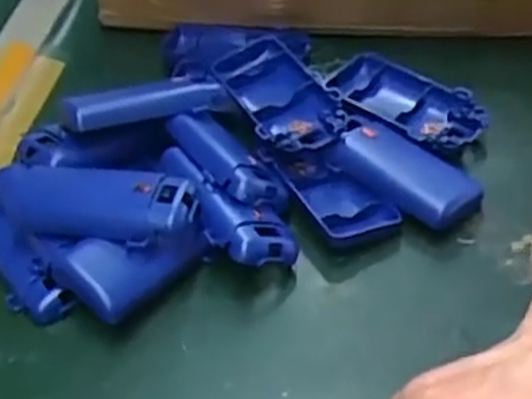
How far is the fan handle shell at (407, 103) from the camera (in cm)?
45.1
